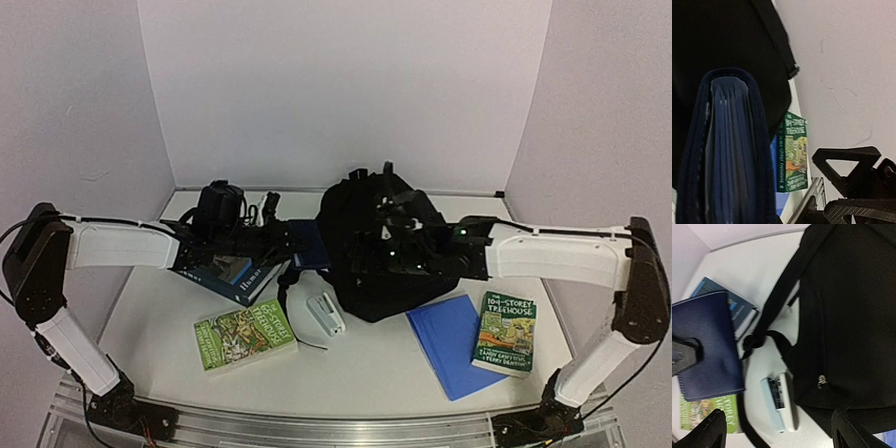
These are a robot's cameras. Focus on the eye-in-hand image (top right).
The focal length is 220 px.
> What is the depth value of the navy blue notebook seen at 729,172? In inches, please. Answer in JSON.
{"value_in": 2.5}
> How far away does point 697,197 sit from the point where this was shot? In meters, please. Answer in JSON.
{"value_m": 0.057}
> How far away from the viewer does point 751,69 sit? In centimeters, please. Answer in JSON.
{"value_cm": 32.0}
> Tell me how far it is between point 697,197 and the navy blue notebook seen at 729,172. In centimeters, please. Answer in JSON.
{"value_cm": 1.2}
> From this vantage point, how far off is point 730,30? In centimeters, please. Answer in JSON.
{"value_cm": 28.2}
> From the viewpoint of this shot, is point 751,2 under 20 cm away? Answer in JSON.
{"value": false}
